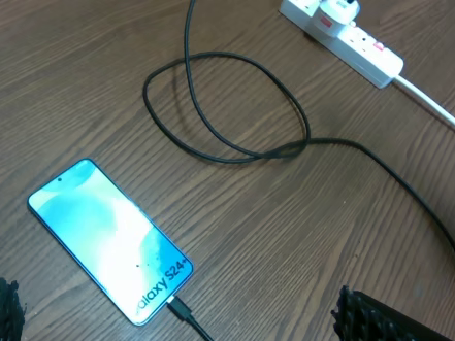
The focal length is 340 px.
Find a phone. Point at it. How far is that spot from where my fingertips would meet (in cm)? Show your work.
Where the fingertips would meet: at (179, 304), depth ≈ 9.5 cm
Phone: at (132, 261), depth ≈ 30.6 cm
Forward = object depth − fingertip depth = 30.6 − 9.5 = 21.1 cm
Right of the fingertips ≈ -4.5 cm
Down from the fingertips ≈ 3.5 cm
Distance = √(forward² + right² + down²) = √(21.1² + (-4.5)² + 3.5²) = 21.9 cm
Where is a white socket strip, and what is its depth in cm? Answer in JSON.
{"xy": [365, 55], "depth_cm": 49.0}
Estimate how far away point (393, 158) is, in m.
0.442
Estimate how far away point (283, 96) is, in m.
0.450
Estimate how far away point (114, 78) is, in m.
0.405
